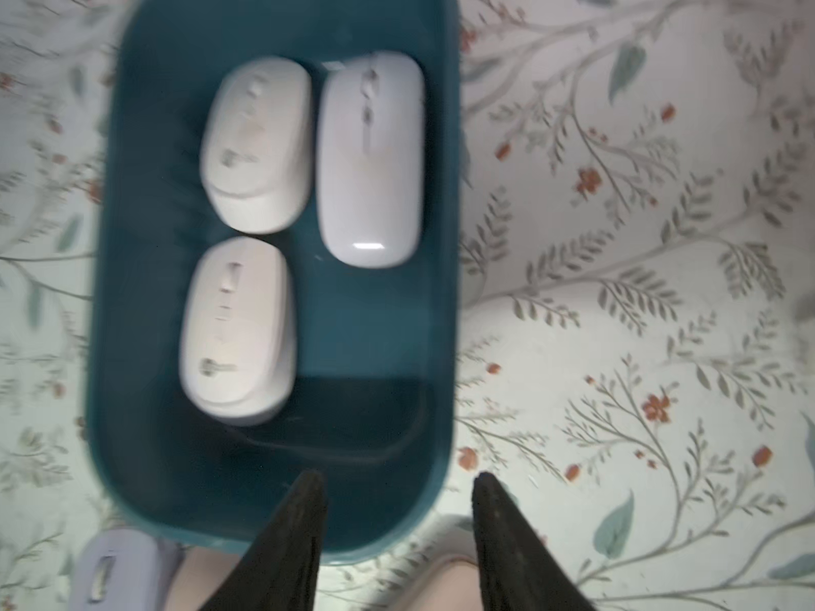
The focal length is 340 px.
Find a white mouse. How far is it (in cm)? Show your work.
Pixel: (372, 103)
Endpoints: (317, 158), (422, 160)
Size in the image = sqrt((422 - 317)^2 + (160 - 158)^2) = 105 px
Real size ≈ 5.5 cm
Depth = focal length * real size / size in the image = 340 * 5.5 / 105 = 17.8 cm
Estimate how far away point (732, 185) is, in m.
0.17
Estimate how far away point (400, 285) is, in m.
0.20
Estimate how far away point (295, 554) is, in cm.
6.9
